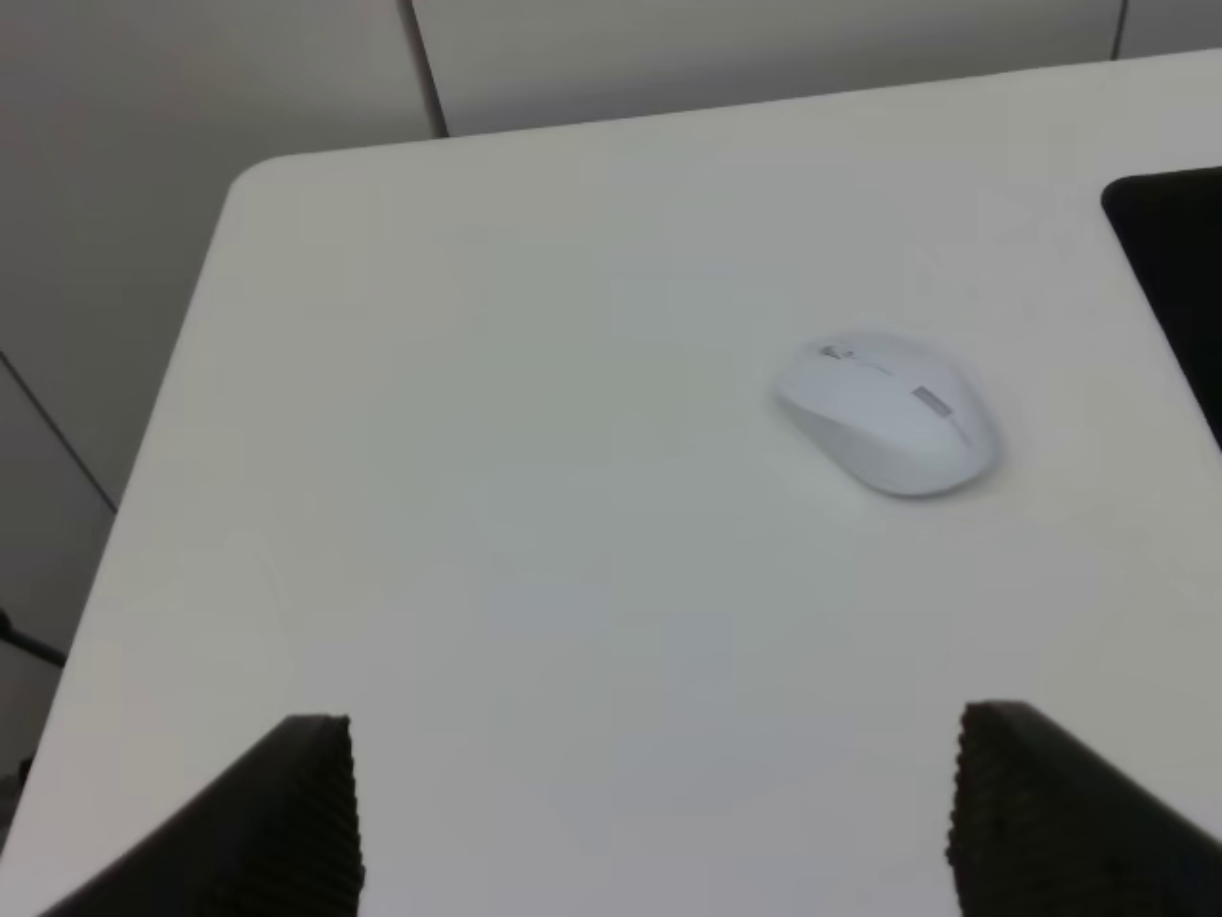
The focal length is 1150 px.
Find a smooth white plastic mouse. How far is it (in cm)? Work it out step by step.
Pixel: (884, 405)
Edge pixels: (841, 464), (944, 362)
Size in pixels = sqrt((944 - 841)^2 + (464 - 362)^2) = 145 px
Real size: about 5.9 cm
Distance from the camera = focal length * real size / size in pixels = 1150 * 5.9 / 145 = 46.8 cm
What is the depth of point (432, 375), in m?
0.533
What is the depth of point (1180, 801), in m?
0.372
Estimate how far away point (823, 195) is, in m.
0.588
